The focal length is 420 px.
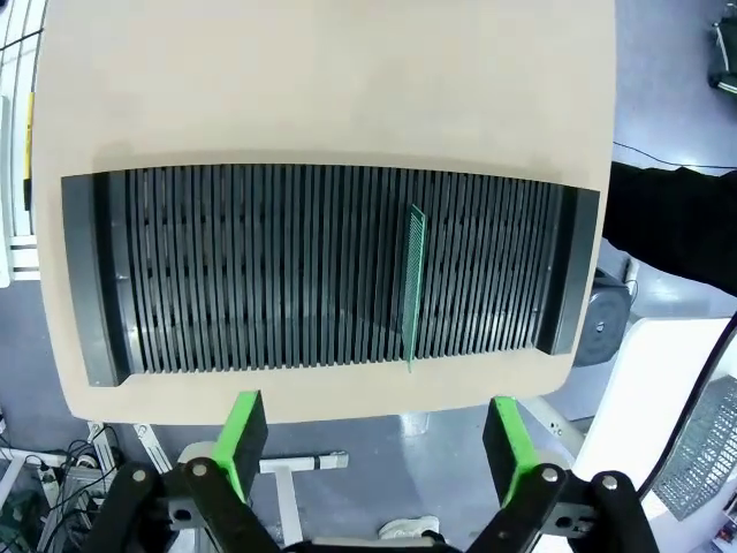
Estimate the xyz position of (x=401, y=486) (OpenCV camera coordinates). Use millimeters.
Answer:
(152, 903, 1730)

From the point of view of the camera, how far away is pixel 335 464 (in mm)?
1556

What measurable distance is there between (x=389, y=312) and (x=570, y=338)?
20.8 centimetres

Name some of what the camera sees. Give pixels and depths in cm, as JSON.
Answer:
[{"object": "rack", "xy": [232, 265], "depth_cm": 32.4}]

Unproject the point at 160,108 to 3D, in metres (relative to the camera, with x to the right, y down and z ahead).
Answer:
(-0.172, -0.149, 0.290)

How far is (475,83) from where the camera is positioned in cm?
35.0

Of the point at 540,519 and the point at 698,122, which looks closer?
the point at 540,519

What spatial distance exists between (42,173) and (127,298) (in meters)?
0.146

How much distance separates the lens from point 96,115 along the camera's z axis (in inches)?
10.85

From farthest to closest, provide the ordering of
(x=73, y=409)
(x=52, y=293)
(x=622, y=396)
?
(x=622, y=396), (x=73, y=409), (x=52, y=293)

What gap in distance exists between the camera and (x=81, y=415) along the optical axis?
0.349 metres

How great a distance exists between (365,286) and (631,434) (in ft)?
2.011

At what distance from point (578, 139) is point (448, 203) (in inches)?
7.39

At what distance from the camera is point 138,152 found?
29.7 cm

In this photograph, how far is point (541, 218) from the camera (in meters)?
0.385

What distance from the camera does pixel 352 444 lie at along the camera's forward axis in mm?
1585

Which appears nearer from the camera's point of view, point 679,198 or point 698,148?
point 679,198

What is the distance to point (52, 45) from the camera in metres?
0.240
